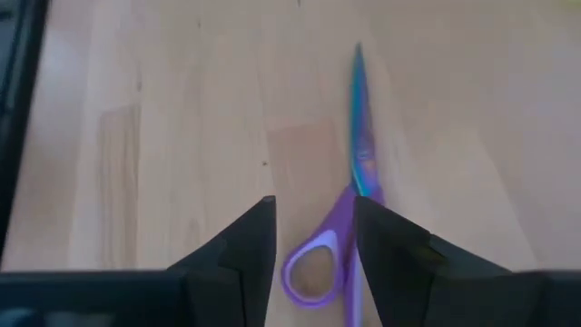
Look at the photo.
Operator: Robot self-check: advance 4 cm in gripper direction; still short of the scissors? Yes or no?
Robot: Yes
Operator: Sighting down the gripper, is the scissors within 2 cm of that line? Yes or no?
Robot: No
